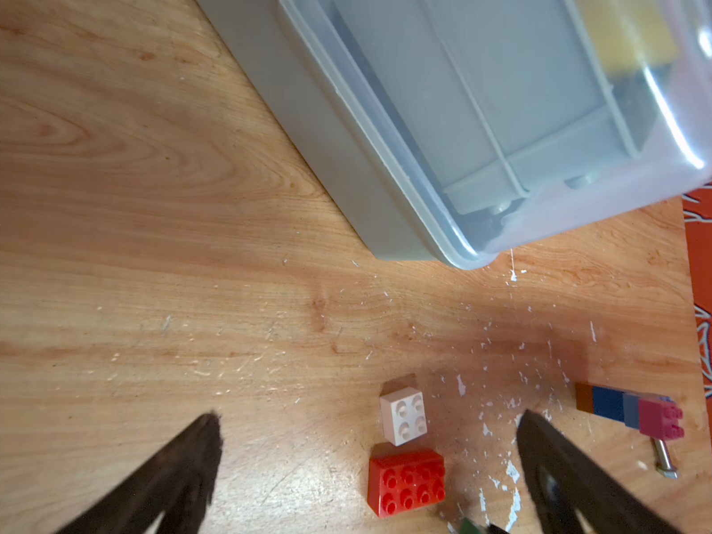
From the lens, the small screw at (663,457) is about 43.9 cm away.
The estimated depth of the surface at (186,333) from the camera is 20.6 cm.
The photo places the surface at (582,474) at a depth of 6.8 cm.
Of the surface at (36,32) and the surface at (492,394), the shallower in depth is the surface at (36,32).
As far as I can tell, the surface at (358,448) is 24.9 cm from the camera.
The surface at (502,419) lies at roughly 32.1 cm from the camera.
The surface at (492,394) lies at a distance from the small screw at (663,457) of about 36.5 cm.
